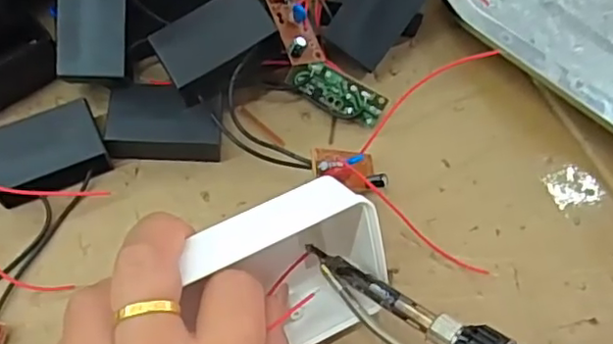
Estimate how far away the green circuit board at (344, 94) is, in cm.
27.0
